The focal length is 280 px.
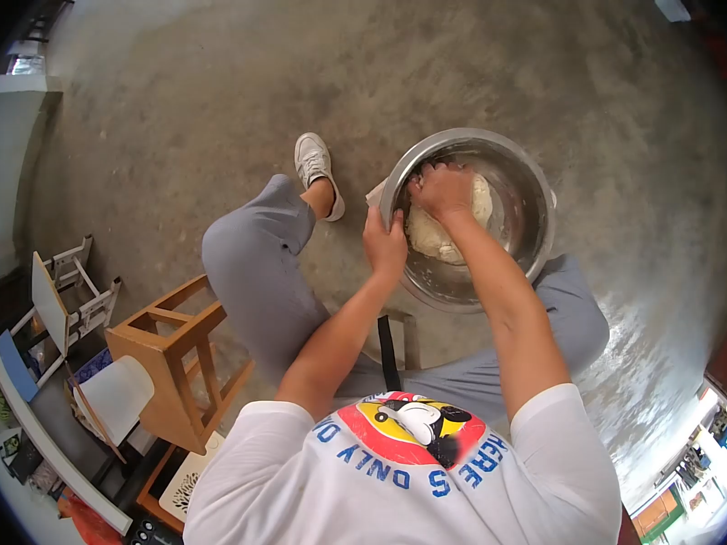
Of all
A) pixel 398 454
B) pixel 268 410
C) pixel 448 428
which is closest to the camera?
pixel 398 454

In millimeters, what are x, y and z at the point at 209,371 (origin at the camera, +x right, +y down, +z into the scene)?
(-378, 239, 577)

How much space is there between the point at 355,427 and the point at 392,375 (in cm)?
21.8

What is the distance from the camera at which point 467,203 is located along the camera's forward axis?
1.456 ft

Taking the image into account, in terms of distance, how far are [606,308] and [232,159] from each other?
143.6 cm

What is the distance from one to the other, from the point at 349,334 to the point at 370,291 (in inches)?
2.85

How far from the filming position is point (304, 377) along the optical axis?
35.3 centimetres

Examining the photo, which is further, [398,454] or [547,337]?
[547,337]

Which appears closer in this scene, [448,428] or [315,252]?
[448,428]

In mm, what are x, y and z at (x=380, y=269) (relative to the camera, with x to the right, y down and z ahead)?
(27, -5, 430)

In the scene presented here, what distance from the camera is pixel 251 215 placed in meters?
0.346

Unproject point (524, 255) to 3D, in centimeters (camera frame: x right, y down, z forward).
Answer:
(32.4, -3.6, 49.5)

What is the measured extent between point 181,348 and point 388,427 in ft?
1.505

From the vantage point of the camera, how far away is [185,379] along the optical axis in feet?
1.536

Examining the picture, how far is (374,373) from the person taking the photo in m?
0.452

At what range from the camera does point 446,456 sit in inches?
8.12

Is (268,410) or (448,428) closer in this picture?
(448,428)

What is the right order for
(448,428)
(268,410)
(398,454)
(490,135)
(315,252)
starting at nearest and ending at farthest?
(398,454) < (448,428) < (268,410) < (490,135) < (315,252)

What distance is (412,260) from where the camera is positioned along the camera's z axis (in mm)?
540

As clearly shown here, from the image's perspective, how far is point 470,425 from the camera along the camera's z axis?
225mm

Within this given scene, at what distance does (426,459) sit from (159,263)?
1059 millimetres

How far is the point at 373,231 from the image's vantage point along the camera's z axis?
1.443ft

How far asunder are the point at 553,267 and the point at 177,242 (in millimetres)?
1092
